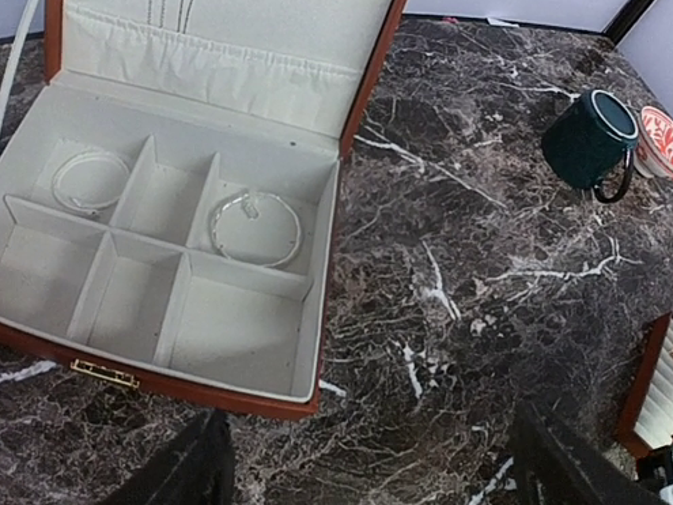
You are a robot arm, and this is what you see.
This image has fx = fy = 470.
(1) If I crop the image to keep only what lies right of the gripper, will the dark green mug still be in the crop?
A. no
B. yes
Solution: B
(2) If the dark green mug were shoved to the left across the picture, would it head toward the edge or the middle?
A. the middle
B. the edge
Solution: A
